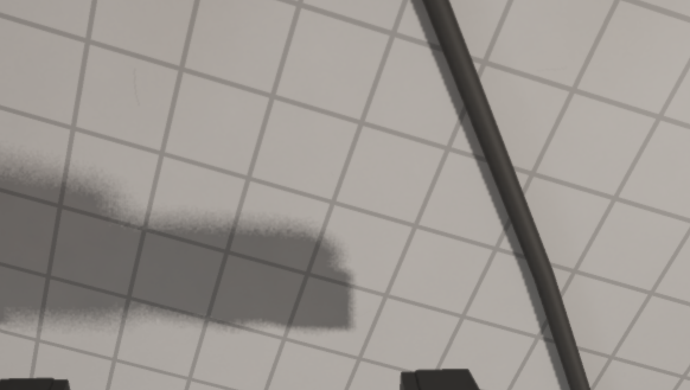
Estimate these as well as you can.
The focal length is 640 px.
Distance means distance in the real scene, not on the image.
Operator: How far apart, point to point, are the spot at pixel column 198, row 202 and the spot at pixel column 534, row 294?
Robot: 67 mm
Operator: Between the spot at pixel column 2, row 1 and the spot at pixel column 660, row 268, which is further from where the shot was taken?
Robot: The spot at pixel column 660, row 268 is further away.
Operator: Based on this photo, what's the distance between the spot at pixel column 660, row 268 and the spot at pixel column 413, row 255?
Robot: Around 47 mm, point to point.
Operator: What's the depth of the spot at pixel column 198, row 202 in this frame?
Robot: 118 mm or so.
Operator: Estimate the camera's range to the spot at pixel column 225, row 337.
Robot: Close to 131 mm.
Operator: What distance separates the spot at pixel column 2, row 1 from the spot at pixel column 225, row 337?
Robot: Roughly 75 mm in a straight line.
Operator: What depth does the camera see the spot at pixel column 375, row 40 at?
Robot: 107 mm or so.
Operator: How far away from the viewer does the spot at pixel column 413, row 255 sit?
Robot: 124 mm or so.
